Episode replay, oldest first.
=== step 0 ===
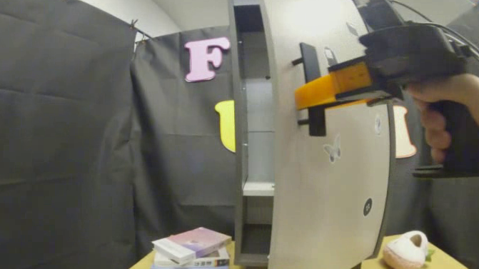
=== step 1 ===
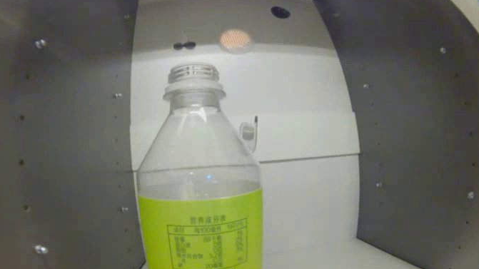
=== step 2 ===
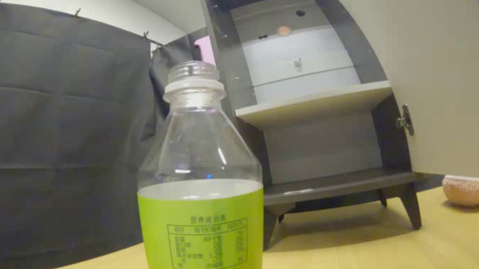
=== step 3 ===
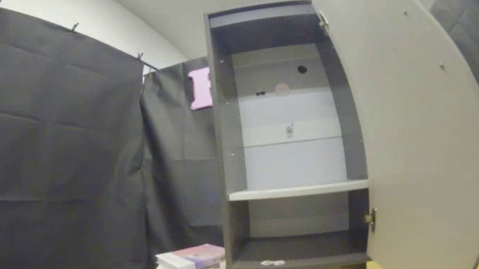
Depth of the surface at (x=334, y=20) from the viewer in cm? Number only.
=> 50.6
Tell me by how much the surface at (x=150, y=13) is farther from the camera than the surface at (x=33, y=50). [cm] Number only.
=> 154.4
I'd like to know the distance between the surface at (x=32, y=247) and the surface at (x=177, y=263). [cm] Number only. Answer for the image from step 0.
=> 63.1
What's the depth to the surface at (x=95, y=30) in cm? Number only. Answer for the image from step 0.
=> 98.4
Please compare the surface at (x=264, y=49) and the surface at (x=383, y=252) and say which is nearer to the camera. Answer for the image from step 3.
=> surface at (x=383, y=252)
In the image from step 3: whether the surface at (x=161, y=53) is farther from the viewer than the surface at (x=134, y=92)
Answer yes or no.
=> yes
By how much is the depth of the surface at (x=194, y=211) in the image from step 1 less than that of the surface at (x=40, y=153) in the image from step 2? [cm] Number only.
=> 59.9
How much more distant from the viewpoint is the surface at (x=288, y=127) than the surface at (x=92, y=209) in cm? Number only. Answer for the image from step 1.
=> 16.3
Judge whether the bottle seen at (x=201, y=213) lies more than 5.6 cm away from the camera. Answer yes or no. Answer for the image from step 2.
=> yes
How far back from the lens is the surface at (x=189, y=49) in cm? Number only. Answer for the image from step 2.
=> 142.6
